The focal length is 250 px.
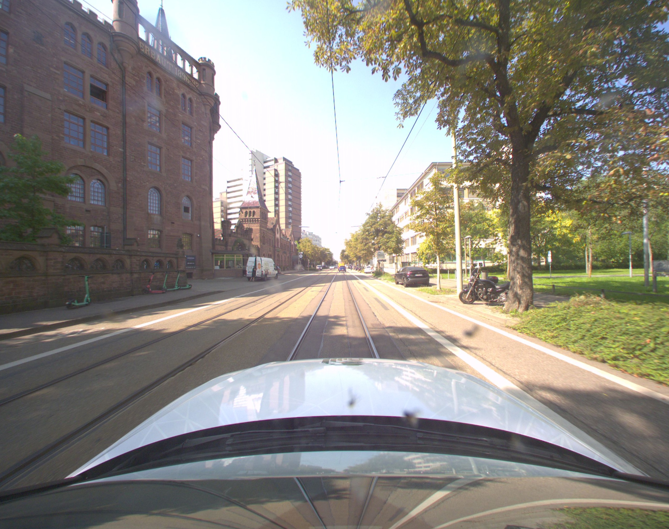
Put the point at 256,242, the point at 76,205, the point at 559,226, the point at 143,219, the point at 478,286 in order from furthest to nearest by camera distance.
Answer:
the point at 256,242 → the point at 559,226 → the point at 143,219 → the point at 76,205 → the point at 478,286

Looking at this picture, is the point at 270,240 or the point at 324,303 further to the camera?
the point at 270,240

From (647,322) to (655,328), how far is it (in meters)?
0.23

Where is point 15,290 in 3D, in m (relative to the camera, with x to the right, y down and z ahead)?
(-10.37, 0.88, 8.01)

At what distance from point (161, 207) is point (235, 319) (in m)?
21.4

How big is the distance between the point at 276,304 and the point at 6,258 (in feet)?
27.6

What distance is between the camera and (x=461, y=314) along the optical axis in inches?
327

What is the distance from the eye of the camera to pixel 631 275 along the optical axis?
18650mm

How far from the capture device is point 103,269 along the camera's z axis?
11237 millimetres

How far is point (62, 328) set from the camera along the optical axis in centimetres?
685

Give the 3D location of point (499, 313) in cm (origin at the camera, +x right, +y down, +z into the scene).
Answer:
(496, 154, 775)

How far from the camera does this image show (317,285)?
1991 cm

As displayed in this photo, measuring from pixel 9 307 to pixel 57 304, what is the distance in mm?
1196

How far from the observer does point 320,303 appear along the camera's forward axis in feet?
34.5

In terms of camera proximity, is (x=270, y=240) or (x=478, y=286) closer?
(x=478, y=286)

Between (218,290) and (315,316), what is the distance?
12.2 metres

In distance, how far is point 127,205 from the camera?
2052 cm

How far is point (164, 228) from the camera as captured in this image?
23029 mm

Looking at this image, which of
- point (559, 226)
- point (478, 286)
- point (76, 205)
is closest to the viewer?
point (478, 286)

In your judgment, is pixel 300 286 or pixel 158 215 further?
pixel 158 215

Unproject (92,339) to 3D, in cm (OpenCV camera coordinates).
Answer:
(-546, 167, 554)

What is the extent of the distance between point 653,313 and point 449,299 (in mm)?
7115

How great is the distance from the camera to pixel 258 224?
1776 inches
